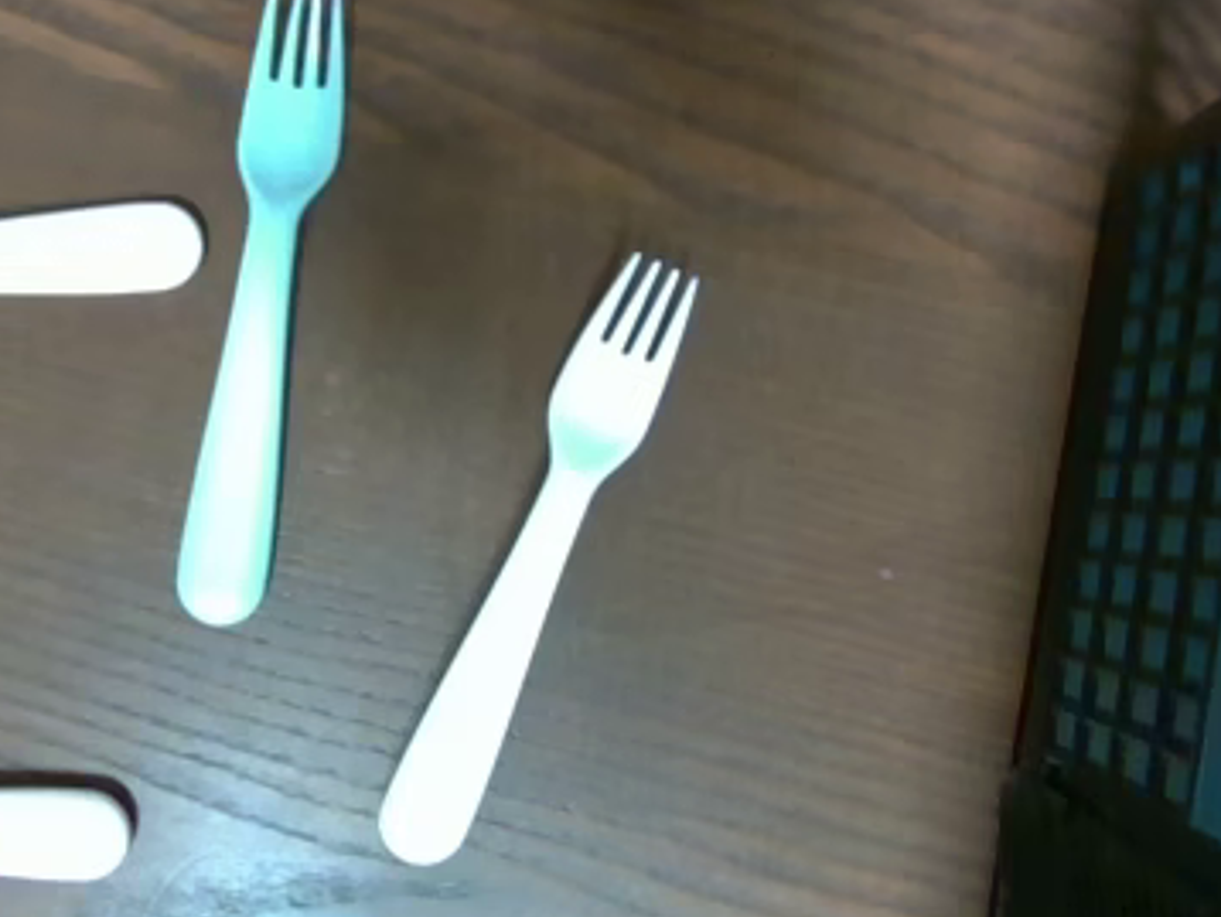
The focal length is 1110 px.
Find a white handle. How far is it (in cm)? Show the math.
Position in the image: (448, 765)
Edges: (406, 861), (571, 476)
Size in pixels = sqrt((571 - 406)^2 + (861 - 476)^2) = 419 px
Real size: about 10.6 cm
Distance from the camera = focal length * real size / size in pixels = 1110 * 10.6 / 419 = 28.1 cm
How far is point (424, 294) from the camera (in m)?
0.28
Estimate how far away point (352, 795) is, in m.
0.28
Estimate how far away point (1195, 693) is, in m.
0.22
